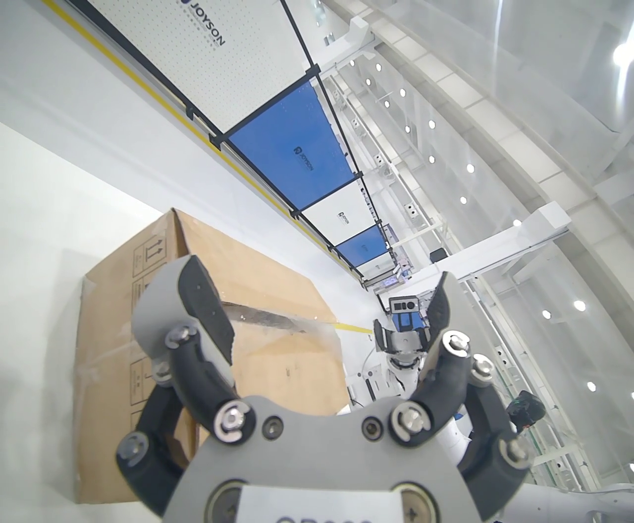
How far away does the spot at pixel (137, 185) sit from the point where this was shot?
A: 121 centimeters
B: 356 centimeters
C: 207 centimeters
A
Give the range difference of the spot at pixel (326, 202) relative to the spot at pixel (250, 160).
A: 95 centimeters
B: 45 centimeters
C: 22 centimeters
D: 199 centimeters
A
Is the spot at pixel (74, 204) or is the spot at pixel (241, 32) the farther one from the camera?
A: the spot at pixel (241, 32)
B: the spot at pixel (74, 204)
A
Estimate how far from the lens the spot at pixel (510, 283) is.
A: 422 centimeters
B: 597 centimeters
B
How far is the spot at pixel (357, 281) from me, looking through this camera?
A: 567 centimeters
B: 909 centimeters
A
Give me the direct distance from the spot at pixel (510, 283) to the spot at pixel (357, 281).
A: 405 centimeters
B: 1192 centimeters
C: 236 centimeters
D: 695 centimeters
A
